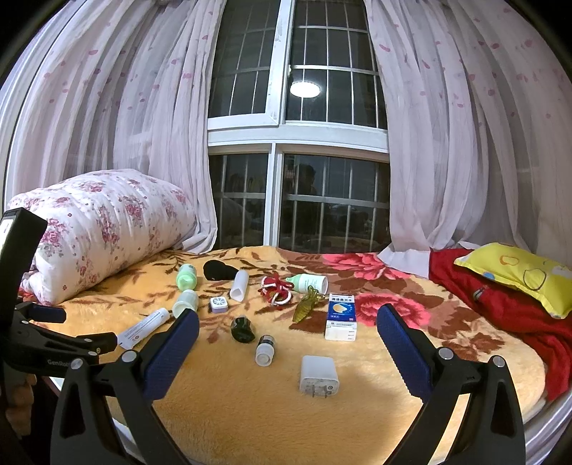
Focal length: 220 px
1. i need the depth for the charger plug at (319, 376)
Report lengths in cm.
approximately 19.8 cm
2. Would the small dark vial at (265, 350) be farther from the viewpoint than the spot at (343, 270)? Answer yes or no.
no
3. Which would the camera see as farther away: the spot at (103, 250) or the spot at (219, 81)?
the spot at (219, 81)
